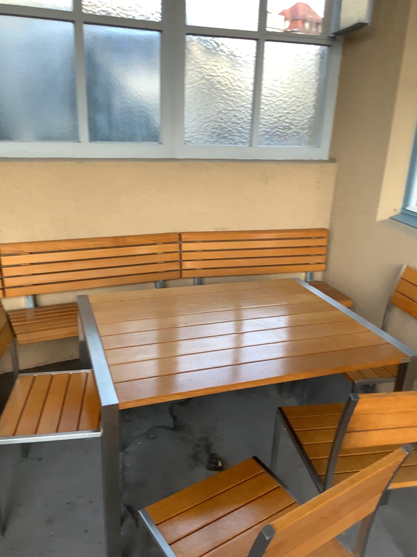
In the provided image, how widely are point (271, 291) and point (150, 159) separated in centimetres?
119

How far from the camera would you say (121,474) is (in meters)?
2.08

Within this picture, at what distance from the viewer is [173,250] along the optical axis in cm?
302

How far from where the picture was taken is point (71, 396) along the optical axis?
6.13 ft

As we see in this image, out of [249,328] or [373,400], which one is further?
[249,328]

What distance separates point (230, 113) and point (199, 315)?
5.53ft

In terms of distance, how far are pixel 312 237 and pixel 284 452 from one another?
1.58m

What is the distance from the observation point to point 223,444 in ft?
7.58

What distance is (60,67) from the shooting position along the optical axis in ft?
8.68

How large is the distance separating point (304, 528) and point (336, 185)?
2.64 metres

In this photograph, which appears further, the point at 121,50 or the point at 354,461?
the point at 121,50

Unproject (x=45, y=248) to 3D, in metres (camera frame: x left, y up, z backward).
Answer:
(0.95, 0.14, -2.69)

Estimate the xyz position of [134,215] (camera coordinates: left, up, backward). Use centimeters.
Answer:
(47, 36, -293)

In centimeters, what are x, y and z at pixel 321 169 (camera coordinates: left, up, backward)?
(-79, 71, -321)

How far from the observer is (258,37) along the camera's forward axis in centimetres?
292

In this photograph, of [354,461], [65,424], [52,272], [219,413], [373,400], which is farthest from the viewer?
[52,272]

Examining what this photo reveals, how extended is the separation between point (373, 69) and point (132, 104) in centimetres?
146

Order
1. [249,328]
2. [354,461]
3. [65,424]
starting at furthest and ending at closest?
[249,328] > [65,424] > [354,461]

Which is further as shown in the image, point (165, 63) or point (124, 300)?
point (165, 63)

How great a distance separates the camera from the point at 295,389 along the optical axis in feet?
8.95

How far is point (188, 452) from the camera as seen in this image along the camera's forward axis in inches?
88.4

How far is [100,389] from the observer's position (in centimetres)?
148

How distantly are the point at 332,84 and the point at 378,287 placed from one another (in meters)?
1.46
